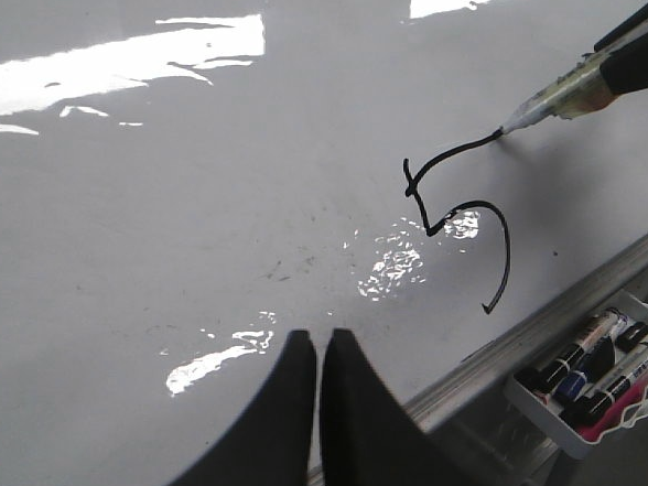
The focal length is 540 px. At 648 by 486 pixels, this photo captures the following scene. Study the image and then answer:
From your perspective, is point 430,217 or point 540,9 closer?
point 430,217

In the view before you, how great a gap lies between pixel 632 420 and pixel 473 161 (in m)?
0.301

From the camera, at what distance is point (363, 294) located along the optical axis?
0.942 ft

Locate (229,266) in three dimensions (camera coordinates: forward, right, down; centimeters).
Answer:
(25.5, -4.4, 1.1)

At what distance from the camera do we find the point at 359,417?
0.262ft

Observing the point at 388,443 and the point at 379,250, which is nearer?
the point at 388,443

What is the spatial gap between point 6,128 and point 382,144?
0.188 m

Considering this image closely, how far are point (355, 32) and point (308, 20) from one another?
0.104ft

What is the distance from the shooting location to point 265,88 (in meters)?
0.281

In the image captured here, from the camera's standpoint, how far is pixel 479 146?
0.351 m

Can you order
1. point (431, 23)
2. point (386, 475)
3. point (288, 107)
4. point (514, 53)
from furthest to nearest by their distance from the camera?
point (514, 53) → point (431, 23) → point (288, 107) → point (386, 475)

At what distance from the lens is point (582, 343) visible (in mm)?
526

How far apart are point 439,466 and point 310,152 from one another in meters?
0.233

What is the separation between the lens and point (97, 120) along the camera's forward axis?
0.779ft

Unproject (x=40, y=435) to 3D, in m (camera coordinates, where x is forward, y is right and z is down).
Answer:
(0.208, -0.106, 0.072)

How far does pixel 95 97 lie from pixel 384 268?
0.166 metres

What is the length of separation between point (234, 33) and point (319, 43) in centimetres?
5.1

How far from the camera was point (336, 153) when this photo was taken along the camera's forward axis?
296mm

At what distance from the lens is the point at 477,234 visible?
1.100 ft

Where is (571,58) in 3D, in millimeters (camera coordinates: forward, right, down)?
(417, 191, -142)

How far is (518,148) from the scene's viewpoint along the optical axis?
369 mm

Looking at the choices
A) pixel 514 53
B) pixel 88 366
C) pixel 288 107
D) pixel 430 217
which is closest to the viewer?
pixel 88 366

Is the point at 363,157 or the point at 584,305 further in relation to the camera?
the point at 584,305
